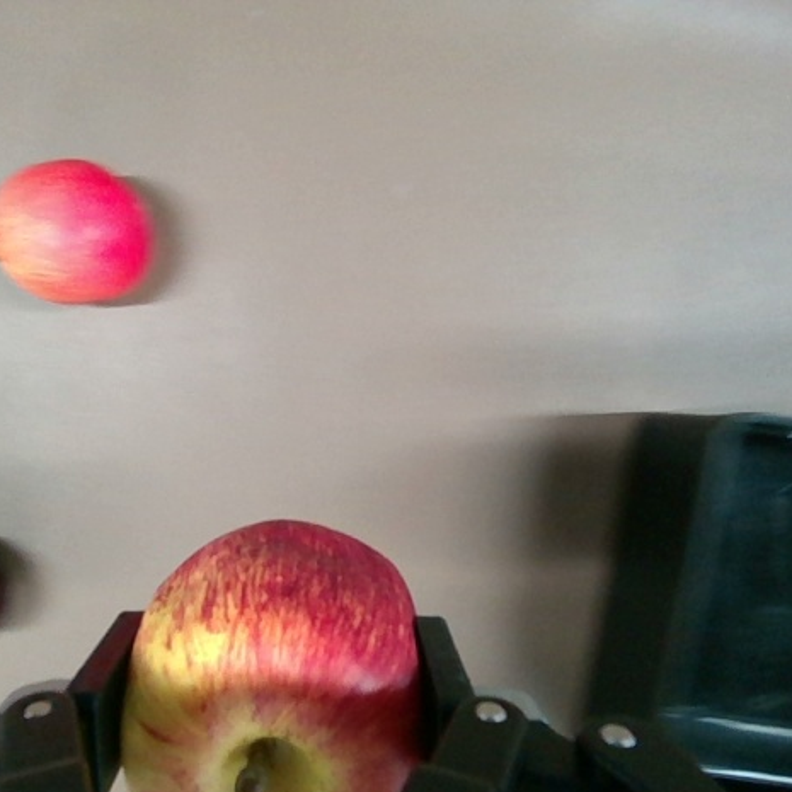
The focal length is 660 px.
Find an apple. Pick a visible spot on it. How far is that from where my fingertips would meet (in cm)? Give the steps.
Where the fingertips would meet: at (280, 665), depth ≈ 16.4 cm
Apple: at (273, 705), depth ≈ 11.5 cm
Forward = object depth - fingertip depth = 11.5 - 16.4 = -4.9 cm
Right of the fingertips ≈ 0.2 cm
Down from the fingertips ≈ -1.2 cm
Straight-line distance = sqrt(forward^2 + right^2 + down^2) = sqrt((-4.9)^2 + 0.2^2 + (-1.2)^2) = 5.0 cm
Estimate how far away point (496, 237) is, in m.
0.384
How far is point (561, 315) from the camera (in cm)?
38.8
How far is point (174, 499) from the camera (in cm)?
40.2
